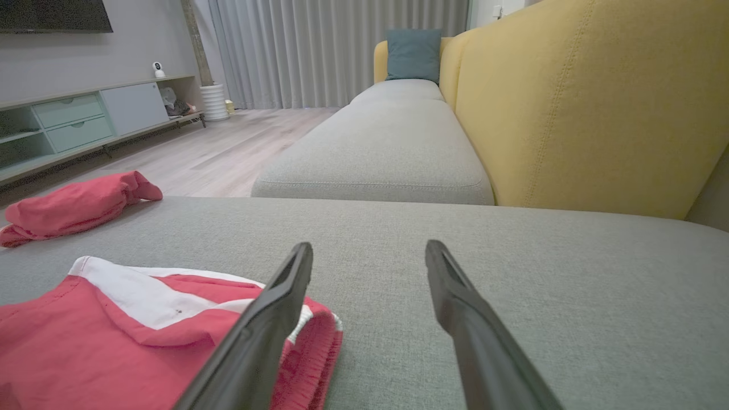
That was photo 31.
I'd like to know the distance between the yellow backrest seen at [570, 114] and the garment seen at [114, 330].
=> 61.3 cm
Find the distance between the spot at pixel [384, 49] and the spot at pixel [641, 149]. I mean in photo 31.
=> 257.8 cm
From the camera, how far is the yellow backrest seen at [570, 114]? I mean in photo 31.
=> 42.6 cm
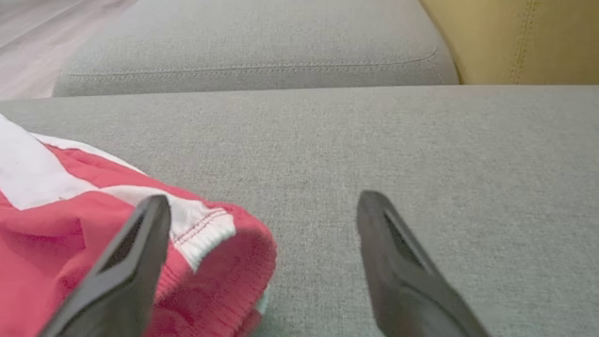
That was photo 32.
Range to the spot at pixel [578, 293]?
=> 20.1 cm
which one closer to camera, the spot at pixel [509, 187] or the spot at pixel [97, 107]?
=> The spot at pixel [509, 187]
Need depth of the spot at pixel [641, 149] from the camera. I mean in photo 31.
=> 41.9 cm
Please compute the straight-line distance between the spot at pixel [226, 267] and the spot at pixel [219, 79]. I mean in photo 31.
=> 402.1 cm
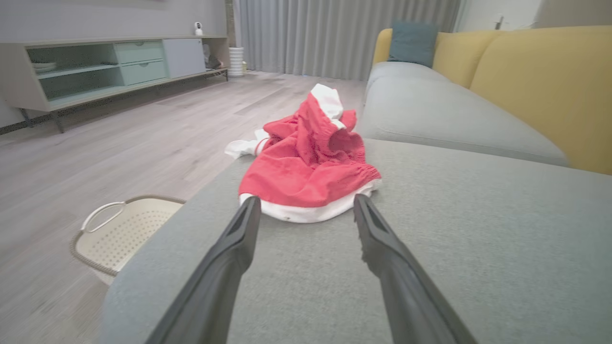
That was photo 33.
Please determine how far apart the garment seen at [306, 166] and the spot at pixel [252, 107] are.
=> 183.9 cm
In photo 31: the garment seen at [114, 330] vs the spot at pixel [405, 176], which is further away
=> The spot at pixel [405, 176]
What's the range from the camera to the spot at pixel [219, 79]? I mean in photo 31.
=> 343.1 cm
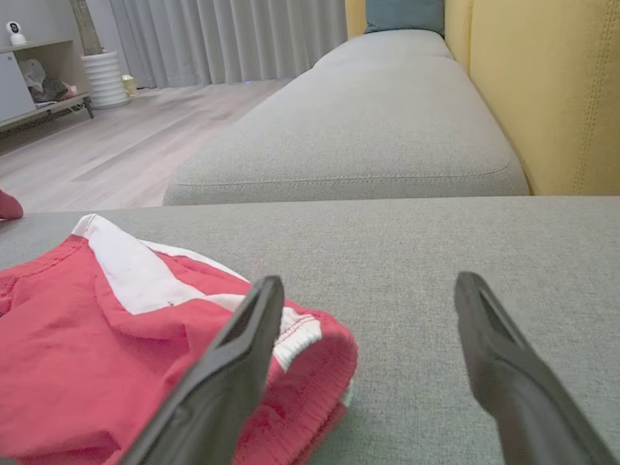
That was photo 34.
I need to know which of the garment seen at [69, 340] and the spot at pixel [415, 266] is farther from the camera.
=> The spot at pixel [415, 266]
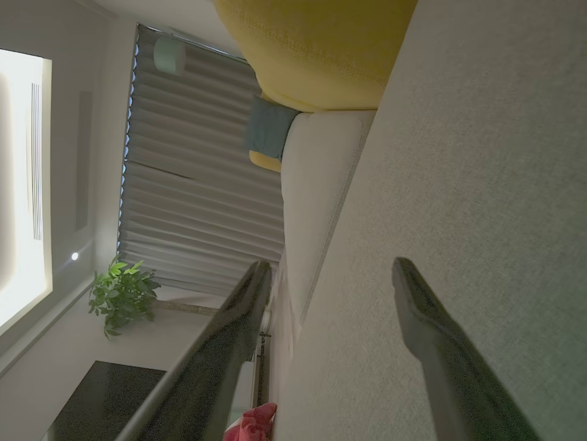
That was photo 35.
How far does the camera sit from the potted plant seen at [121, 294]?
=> 328.1 cm
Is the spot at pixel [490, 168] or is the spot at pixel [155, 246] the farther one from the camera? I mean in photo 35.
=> The spot at pixel [155, 246]
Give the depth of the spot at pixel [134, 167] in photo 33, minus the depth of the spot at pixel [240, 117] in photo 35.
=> -264.5 cm
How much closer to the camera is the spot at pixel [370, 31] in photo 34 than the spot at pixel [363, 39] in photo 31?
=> 67.4 cm
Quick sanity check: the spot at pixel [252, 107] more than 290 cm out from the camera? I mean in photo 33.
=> No
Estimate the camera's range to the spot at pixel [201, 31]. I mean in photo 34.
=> 377.6 cm
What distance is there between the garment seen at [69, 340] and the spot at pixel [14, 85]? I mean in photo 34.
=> 284.9 cm
